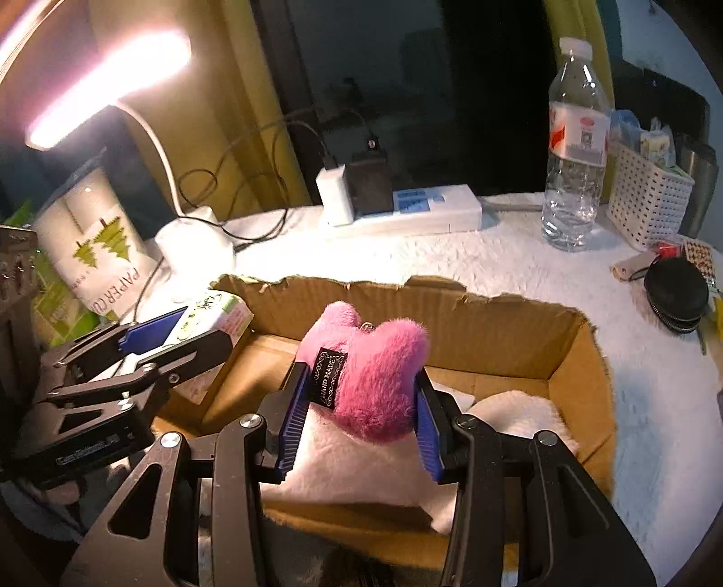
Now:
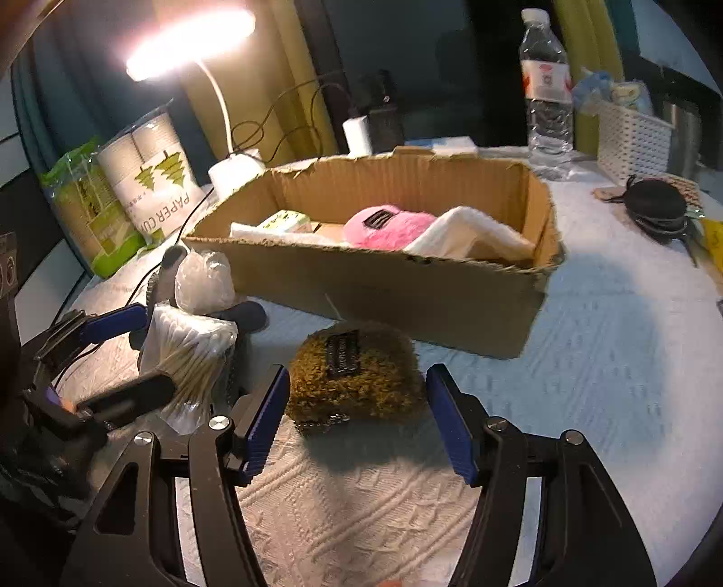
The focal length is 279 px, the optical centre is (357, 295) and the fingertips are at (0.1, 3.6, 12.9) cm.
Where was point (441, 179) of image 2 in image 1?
[470, 321]
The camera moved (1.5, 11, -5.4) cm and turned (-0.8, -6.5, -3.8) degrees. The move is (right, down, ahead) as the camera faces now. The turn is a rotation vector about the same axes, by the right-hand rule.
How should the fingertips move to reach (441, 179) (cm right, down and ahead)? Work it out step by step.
Match in image 1: (470, 321)
Lens distortion: too large to triangulate
Depth: about 19.8 cm
Right of the camera: about 6.6 cm
Down from the camera: about -9.1 cm
Offset = (right, down, depth) - fingertips = (6.6, -9.1, 19.8) - (0.1, 3.6, 12.9) = (6.5, -12.7, 6.9) cm
If I closed now, would that point be between the fingertips? no
